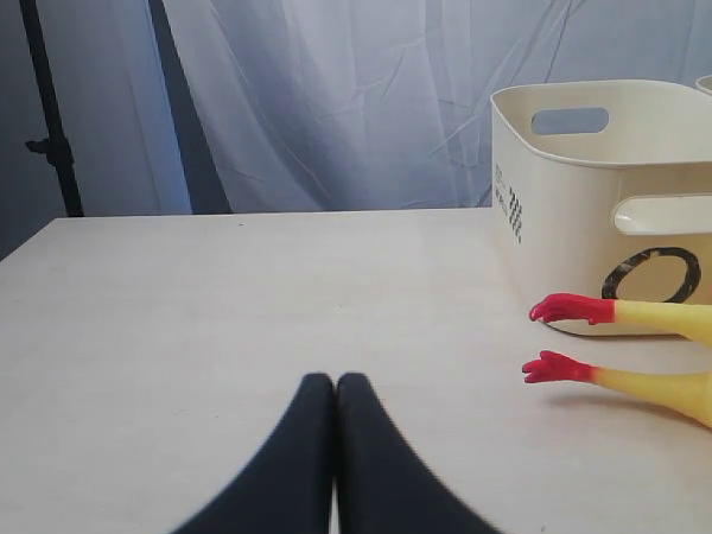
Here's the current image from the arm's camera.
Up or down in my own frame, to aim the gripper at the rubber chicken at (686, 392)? down
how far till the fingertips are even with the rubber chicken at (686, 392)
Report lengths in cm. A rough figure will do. approx. 20 centimetres
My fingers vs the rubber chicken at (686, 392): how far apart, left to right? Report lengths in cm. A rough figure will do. right by 21 centimetres
